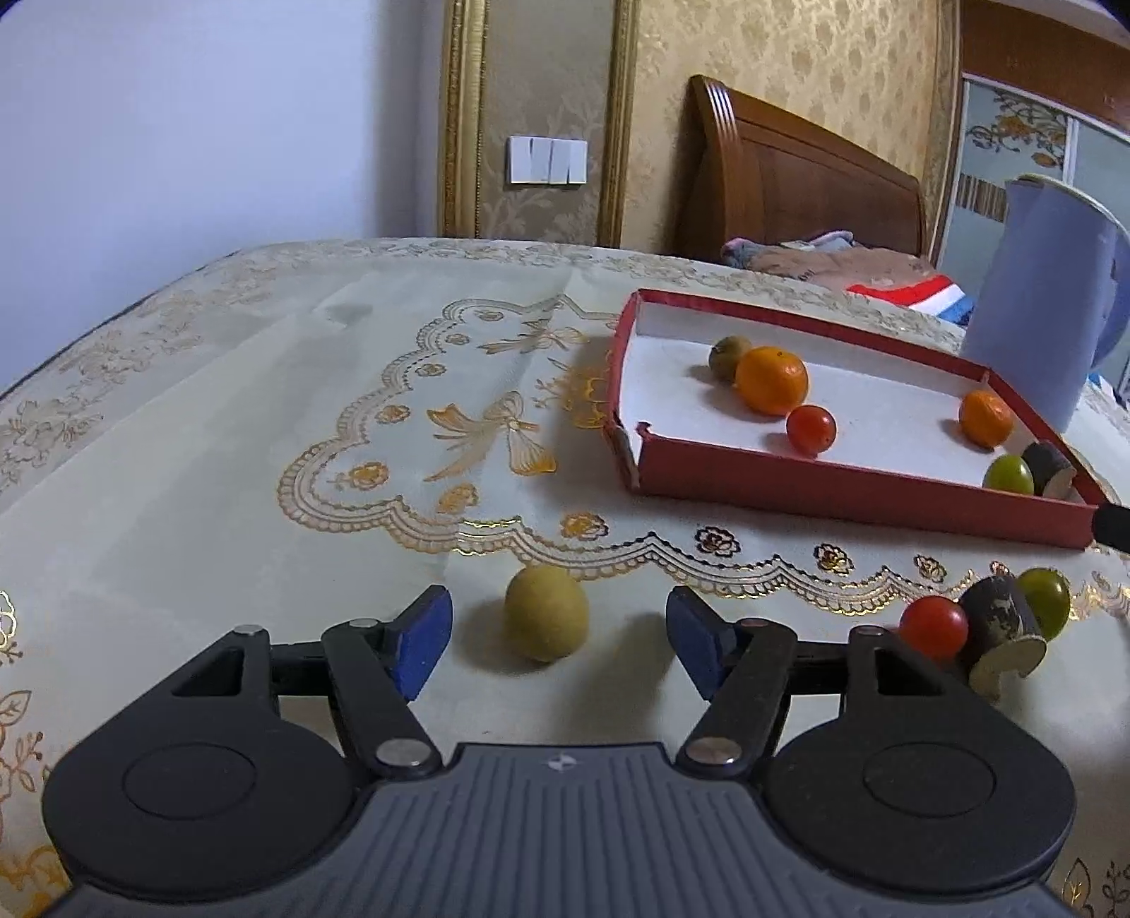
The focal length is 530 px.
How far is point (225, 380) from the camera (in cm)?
28.0
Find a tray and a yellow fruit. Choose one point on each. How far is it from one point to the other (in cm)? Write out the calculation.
Tray: pixel (841, 489), depth ≈ 20.6 cm
Yellow fruit: pixel (546, 610), depth ≈ 15.1 cm
Difference across the image ≈ 13.0 cm
Depth difference = 20.6 - 15.1 = 5.5 cm
Distance = √(difference across the image² + depth difference²) = √(13.0² + 5.5²) = 14.1 cm
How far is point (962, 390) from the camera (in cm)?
35.3
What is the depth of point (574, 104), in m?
0.847
